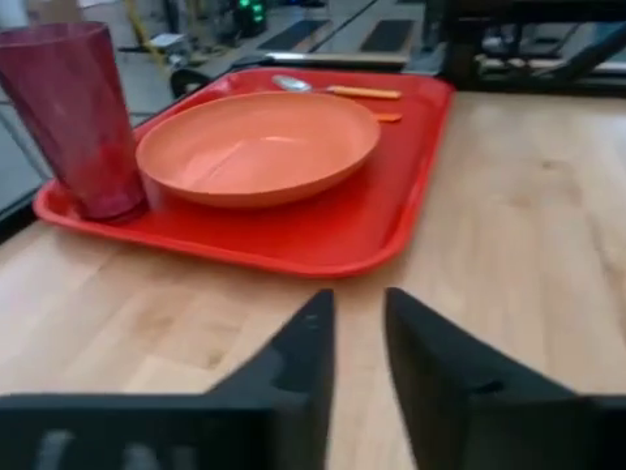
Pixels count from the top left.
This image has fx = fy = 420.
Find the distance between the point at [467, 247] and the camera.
33.4 cm.

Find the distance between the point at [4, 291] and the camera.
33.3 cm.

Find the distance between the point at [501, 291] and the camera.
29.3 cm.

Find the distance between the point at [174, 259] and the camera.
35.1 cm.

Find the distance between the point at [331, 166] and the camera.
43.5 cm.

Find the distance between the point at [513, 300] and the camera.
28.6 cm.

